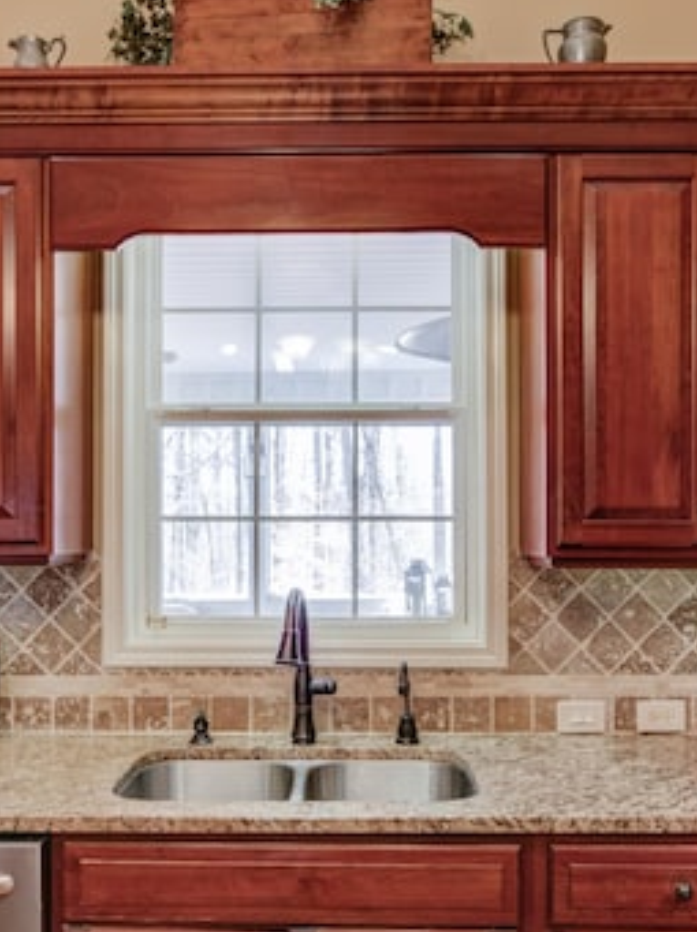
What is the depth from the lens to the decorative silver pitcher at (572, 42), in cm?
214.6
